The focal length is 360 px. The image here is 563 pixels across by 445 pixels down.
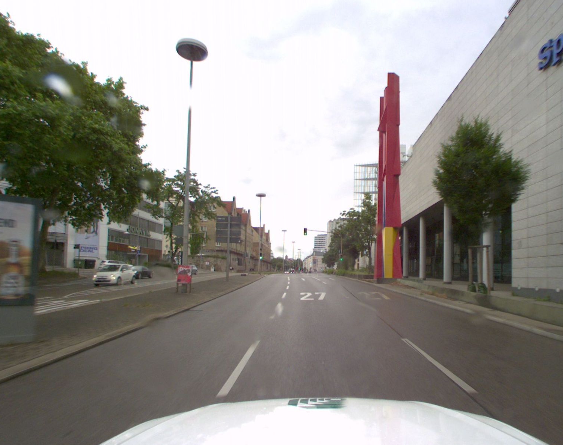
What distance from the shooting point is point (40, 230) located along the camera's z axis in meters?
7.14

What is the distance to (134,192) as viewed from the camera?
3634 centimetres

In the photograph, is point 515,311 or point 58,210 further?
point 58,210

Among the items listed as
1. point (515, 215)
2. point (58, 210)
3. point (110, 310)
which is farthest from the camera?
point (58, 210)

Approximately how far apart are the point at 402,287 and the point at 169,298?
12.8 metres

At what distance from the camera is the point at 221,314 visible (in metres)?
10.9

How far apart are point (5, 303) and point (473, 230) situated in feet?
47.6

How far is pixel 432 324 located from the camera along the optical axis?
8438 millimetres

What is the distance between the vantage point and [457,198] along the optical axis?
549 inches

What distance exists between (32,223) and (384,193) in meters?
26.1

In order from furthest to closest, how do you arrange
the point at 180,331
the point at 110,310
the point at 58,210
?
the point at 58,210, the point at 110,310, the point at 180,331

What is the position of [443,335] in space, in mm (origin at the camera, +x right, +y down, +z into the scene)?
(3394, 2327, 7031)

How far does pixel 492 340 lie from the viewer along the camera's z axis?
656 cm

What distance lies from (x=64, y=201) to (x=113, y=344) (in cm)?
3301

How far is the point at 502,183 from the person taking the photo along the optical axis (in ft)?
43.7

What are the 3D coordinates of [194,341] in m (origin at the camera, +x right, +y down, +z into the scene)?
(-1.69, 2.35, 7.08)

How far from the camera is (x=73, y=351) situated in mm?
6339

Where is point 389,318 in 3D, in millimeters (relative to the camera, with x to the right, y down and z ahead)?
(3016, 2646, 9528)

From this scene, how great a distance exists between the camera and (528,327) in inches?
294

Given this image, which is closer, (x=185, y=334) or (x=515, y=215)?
(x=185, y=334)

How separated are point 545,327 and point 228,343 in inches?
269

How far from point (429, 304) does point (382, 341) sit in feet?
22.3

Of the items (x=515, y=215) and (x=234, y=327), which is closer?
(x=234, y=327)
